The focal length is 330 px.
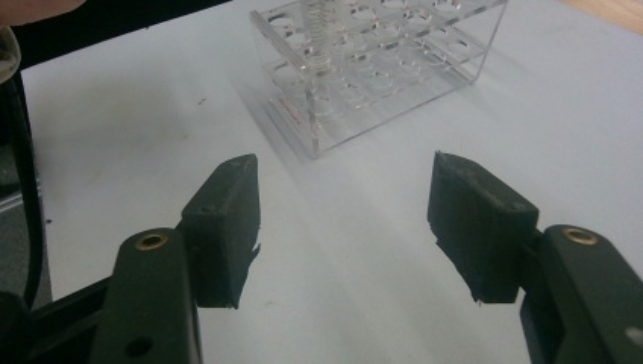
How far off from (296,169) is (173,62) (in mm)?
181

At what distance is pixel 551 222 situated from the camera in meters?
0.19

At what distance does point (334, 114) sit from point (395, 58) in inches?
2.79

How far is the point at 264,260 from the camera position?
0.629 ft

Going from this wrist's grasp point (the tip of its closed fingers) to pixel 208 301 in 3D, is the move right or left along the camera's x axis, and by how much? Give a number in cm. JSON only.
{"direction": "left", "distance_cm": 3.5}

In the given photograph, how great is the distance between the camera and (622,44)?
0.29 m

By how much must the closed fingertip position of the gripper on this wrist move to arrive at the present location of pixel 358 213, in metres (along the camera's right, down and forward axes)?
(0.015, 0.013, 0.094)

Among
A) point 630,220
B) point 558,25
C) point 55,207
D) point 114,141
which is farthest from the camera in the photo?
point 558,25

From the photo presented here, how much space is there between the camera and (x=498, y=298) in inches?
3.16

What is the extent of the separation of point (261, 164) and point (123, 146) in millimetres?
112

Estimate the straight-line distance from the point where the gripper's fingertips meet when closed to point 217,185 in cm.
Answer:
4.6

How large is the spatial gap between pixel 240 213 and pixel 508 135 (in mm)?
221

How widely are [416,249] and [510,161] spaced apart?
0.10 meters

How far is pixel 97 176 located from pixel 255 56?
16.8 centimetres

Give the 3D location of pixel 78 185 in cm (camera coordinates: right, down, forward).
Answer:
(-17.2, 0.3, 23.2)

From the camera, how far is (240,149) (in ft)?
0.80

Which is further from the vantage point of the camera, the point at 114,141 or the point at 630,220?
the point at 114,141

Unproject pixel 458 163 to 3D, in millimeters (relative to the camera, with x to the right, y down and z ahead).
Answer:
(39, -5, 93)

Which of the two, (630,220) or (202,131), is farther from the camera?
(202,131)

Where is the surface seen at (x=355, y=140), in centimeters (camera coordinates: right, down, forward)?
(2.5, -3.0, 24.1)

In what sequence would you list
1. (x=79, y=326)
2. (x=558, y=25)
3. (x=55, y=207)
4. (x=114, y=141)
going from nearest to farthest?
1. (x=79, y=326)
2. (x=55, y=207)
3. (x=114, y=141)
4. (x=558, y=25)

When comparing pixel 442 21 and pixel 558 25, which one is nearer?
pixel 442 21

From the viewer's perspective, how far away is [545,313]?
6.6 centimetres

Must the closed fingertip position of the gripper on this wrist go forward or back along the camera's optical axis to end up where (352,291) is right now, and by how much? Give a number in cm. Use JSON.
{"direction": "forward", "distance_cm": 6.6}

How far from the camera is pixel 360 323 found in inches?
6.62

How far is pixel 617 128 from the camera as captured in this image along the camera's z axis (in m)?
0.23

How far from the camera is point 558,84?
0.27m
